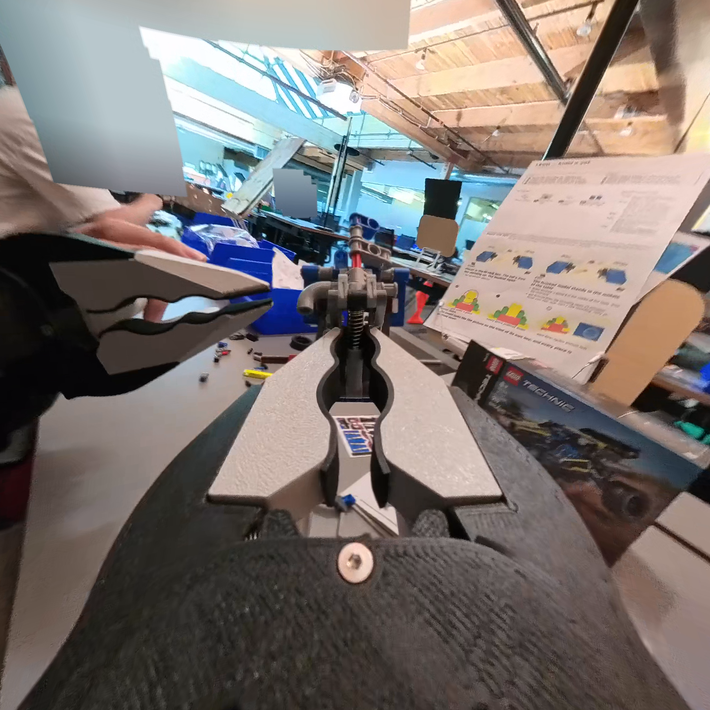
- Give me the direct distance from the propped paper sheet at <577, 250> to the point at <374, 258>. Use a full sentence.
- The propped paper sheet at <577, 250> and the point at <374, 258> are 51.5cm apart.
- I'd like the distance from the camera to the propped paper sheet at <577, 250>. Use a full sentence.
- The depth of the propped paper sheet at <577, 250> is 49.4cm.
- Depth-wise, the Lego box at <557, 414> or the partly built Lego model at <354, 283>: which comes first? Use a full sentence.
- Of the Lego box at <557, 414> and the partly built Lego model at <354, 283>, the camera is closer to the partly built Lego model.
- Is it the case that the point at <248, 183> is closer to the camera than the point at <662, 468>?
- Nope.
